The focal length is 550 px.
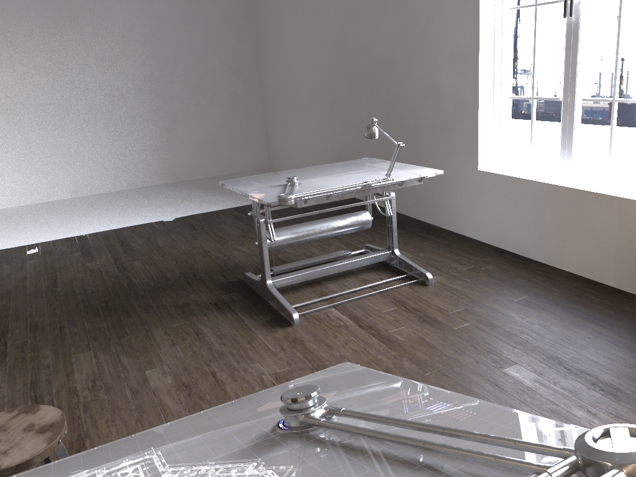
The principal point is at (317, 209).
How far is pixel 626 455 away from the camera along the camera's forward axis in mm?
686

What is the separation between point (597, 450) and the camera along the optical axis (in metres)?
0.71

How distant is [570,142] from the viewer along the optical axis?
3835mm

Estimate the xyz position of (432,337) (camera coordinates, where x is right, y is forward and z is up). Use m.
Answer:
(0.64, 3.08, -0.72)

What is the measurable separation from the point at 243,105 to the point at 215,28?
3.71ft

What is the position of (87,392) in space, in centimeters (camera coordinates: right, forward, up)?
(-116, 277, -92)

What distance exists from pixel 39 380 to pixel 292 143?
5191 mm

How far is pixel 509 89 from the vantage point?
4.47 metres

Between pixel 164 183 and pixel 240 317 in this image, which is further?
pixel 164 183

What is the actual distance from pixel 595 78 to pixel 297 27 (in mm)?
4100

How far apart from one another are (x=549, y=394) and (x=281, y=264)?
2.34 metres

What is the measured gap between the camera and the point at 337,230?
13.3 feet

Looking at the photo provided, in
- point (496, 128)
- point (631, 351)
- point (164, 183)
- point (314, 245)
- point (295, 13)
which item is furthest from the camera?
point (164, 183)

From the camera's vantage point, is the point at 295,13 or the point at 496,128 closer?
the point at 496,128

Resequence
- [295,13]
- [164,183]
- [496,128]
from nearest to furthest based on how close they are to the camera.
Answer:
[496,128], [295,13], [164,183]

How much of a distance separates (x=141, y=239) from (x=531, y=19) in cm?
648

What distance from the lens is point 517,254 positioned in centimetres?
424

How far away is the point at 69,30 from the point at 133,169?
1.92 meters

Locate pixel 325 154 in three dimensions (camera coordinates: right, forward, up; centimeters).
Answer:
(10, 681, 69)

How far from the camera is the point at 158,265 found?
14.9 ft

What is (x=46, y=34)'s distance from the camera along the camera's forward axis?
269 inches

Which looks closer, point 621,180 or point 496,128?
point 621,180

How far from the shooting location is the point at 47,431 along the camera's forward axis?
5.38ft
